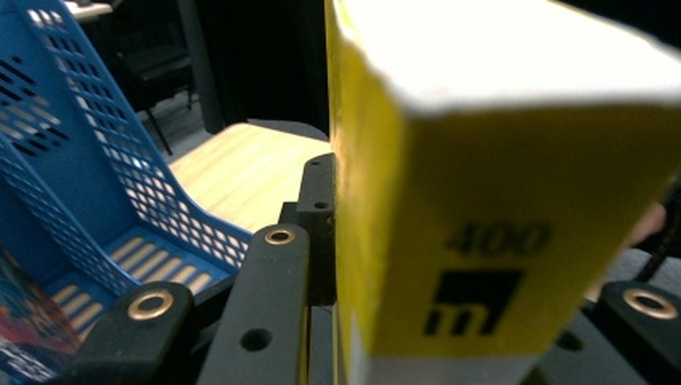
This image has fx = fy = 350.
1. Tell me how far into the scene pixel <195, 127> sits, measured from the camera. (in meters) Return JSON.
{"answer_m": 2.16}
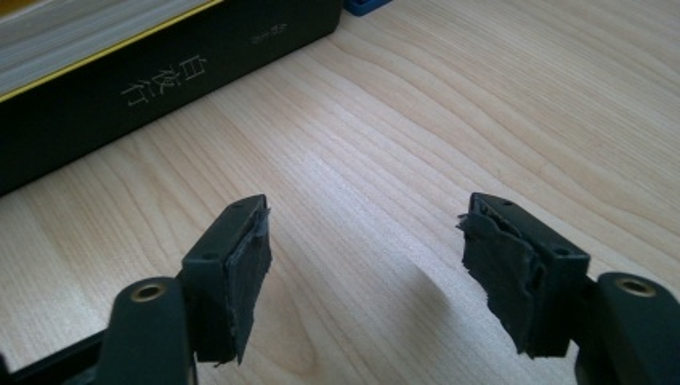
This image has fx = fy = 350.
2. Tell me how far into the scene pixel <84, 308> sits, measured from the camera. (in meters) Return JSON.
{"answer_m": 0.11}
